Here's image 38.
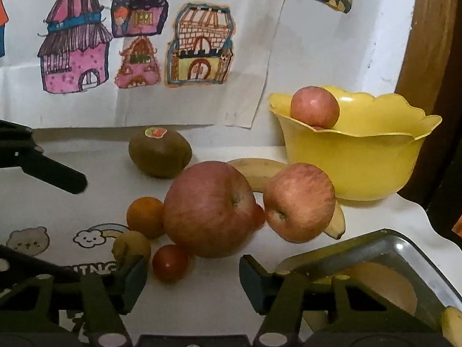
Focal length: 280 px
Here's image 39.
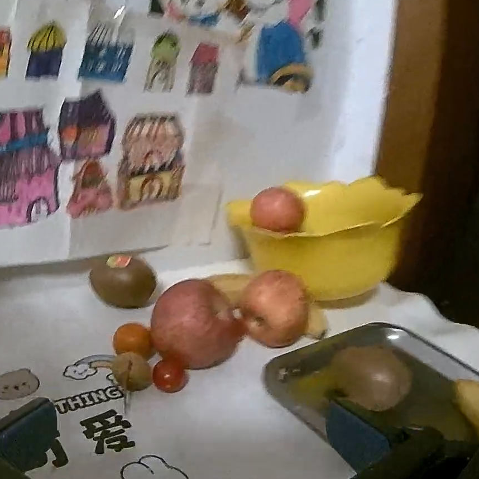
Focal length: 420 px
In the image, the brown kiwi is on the left.
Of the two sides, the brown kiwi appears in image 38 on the left.
